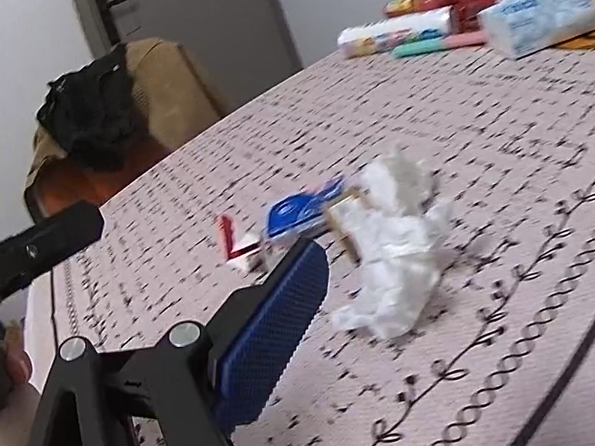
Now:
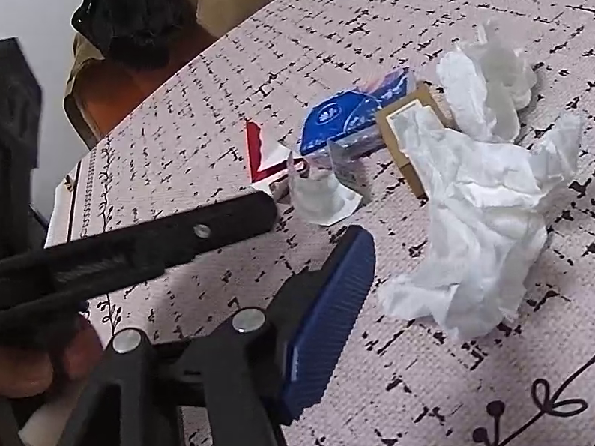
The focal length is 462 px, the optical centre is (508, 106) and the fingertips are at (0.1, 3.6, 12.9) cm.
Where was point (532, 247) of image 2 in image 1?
[430, 284]
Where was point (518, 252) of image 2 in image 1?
[419, 285]
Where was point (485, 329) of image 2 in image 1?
[401, 331]
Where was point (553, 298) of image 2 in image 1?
[445, 313]
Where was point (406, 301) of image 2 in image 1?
[349, 322]
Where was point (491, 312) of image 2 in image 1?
[403, 316]
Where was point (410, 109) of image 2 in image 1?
[346, 201]
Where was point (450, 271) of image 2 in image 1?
[377, 299]
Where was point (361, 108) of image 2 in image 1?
[310, 204]
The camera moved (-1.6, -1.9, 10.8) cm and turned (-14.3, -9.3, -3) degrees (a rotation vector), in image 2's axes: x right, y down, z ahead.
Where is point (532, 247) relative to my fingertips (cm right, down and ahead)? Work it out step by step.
Same point in image 1: (430, 284)
Lens distortion: too large to triangulate
Depth by eye ≈ 16.4 cm
Right of the camera ≈ 0.9 cm
Down from the camera ≈ 5.2 cm
From the fingertips = (right, down, depth) - fingertips = (0.9, 5.2, 16.4) - (0.1, 3.6, 12.9) = (0.8, 1.6, 3.5) cm
Between the fingers? no
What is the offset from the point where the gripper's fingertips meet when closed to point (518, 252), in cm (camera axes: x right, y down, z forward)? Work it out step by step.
Same point in image 1: (419, 285)
Lens distortion: too large to triangulate
Depth by eye ≈ 15.7 cm
Right of the camera ≈ 0.3 cm
Down from the camera ≈ 5.2 cm
From the fingertips = (right, down, depth) - fingertips = (0.3, 5.2, 15.7) - (0.1, 3.6, 12.9) = (0.2, 1.6, 2.8) cm
Between the fingers? no
